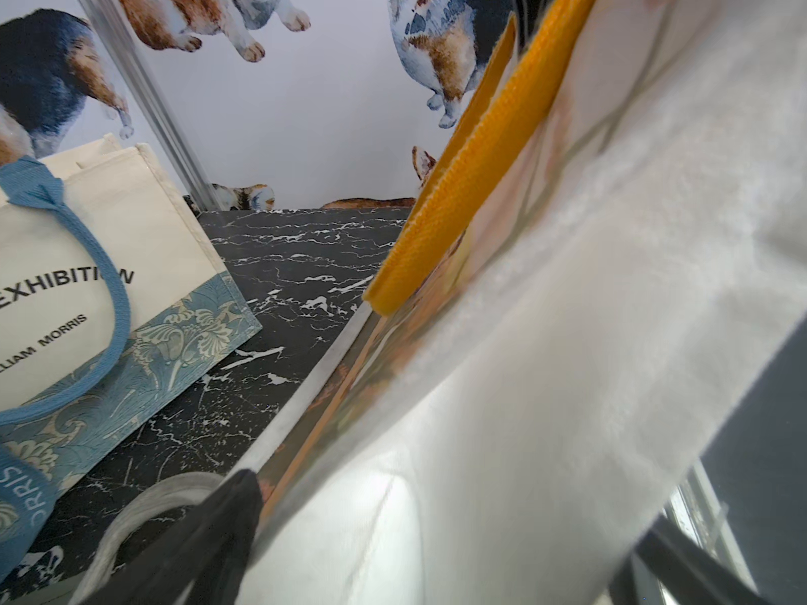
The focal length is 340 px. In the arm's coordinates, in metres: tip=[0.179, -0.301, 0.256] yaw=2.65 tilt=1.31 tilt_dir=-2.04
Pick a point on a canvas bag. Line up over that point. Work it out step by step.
Canvas bag: pixel (28, 282)
Going straight down, the gripper lands: below the picture
Gap right in the picture ≈ -0.333 m
Gap up in the picture ≈ 0.177 m
Picture right, in the arm's axes = (cos(yaw), sin(yaw)) = (cos(2.65), sin(2.65)) = (-0.882, 0.472)
Picture up, in the arm's axes = (-sin(yaw), cos(yaw)) = (-0.472, -0.882)
Move = gap right × picture right + gap up × picture up = -0.333 × (-0.882, 0.472) + 0.177 × (-0.472, -0.882) = (0.210, -0.313) m
Goal = tip + move = (0.179, -0.301) + (0.210, -0.313) = (0.389, -0.614) m
Length of the move = √(0.210² + (-0.313)²) = 0.377 m
Lined up before moving (within 0.02 m)? 0.377 ≥ 0.02, so no
